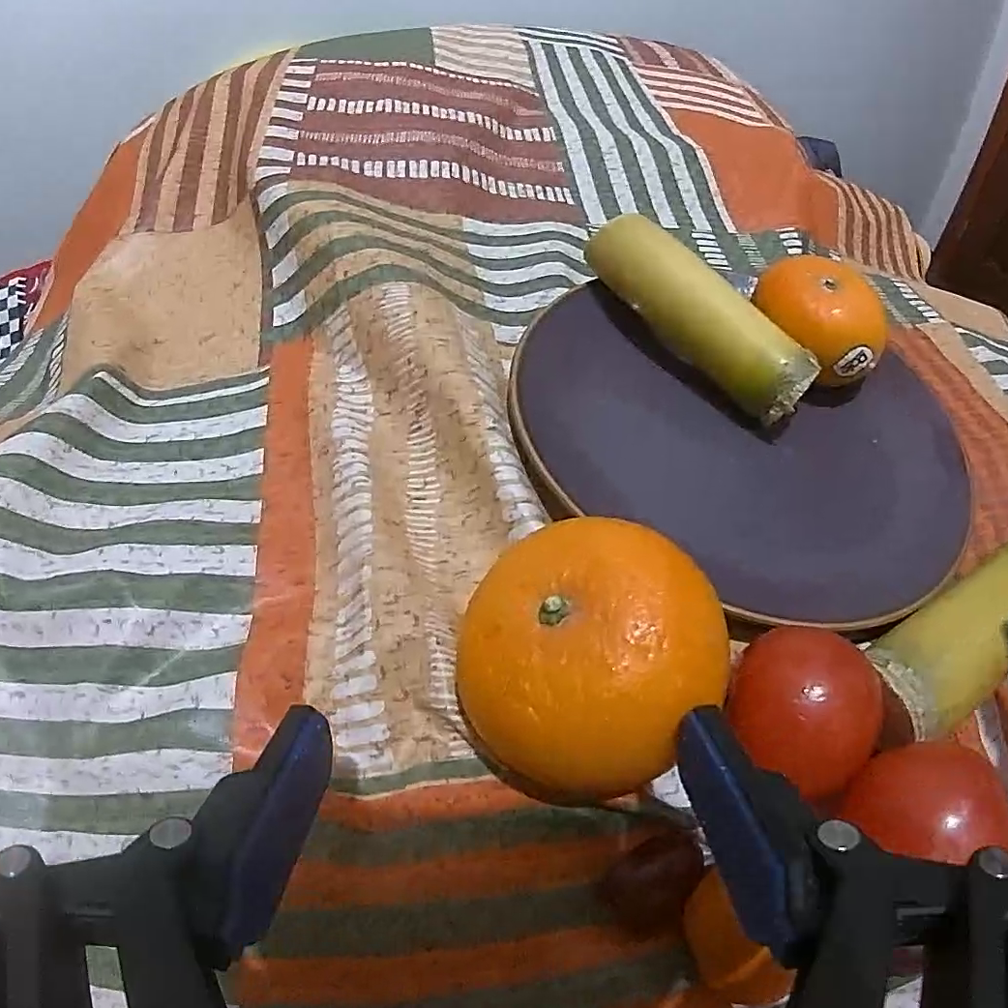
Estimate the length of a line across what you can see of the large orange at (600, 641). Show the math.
True span ≈ 6.4 cm
Endpoints: (502, 765), (676, 546)
Span in pixels = √((676 − 502)² + (765 − 546)²) = 280 px
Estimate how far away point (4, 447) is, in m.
0.161
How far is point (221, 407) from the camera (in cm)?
22.1
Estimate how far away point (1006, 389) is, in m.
0.255
